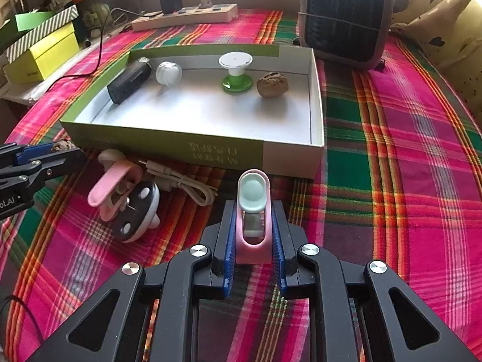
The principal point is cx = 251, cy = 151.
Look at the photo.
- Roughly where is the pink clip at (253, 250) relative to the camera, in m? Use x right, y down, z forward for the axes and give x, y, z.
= [0.001, 0.046, 0.097]
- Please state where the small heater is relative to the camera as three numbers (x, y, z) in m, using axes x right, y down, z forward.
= [0.112, -0.173, 0.203]
